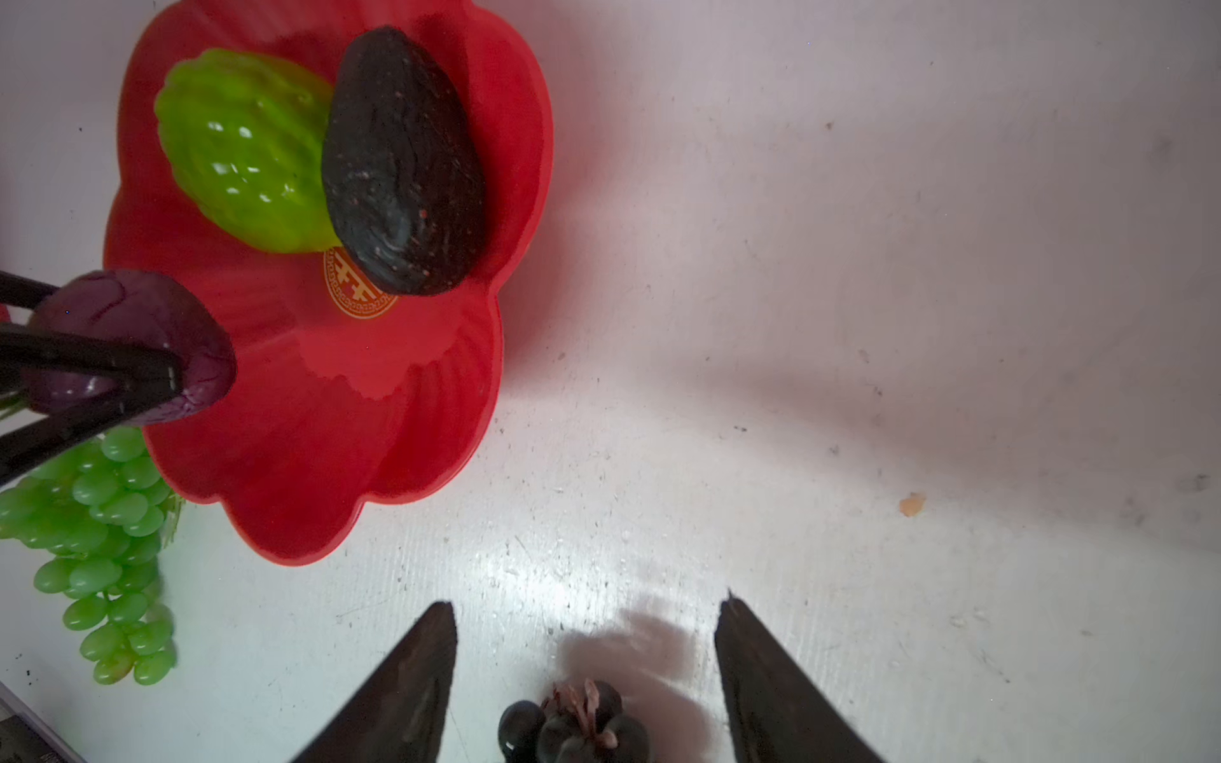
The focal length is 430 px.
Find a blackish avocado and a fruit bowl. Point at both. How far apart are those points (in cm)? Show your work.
Blackish avocado: pixel (400, 160), depth: about 15.0 cm
Fruit bowl: pixel (353, 414), depth: about 21.9 cm
Offset across the image: about 10.4 cm
Depth offset = 21.9 - 15.0 = 6.9 cm
Distance = sqrt(offset across the image^2 + depth offset^2) = sqrt(10.4^2 + 6.9^2) = 12.5 cm
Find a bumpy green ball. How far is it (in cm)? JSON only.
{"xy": [243, 107], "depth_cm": 16.7}
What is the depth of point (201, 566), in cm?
27.9
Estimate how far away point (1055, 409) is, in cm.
12.7
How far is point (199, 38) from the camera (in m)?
0.209
